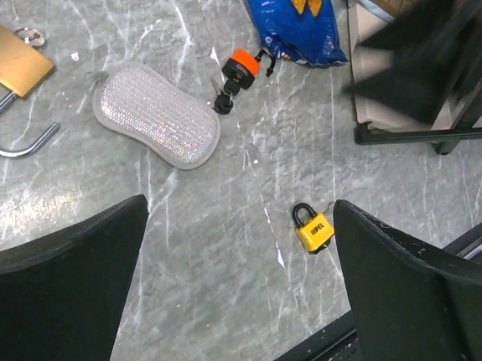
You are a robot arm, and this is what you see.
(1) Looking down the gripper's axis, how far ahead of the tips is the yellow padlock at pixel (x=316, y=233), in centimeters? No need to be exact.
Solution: about 14 centimeters
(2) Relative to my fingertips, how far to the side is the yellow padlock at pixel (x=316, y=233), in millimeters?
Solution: 92 millimeters right
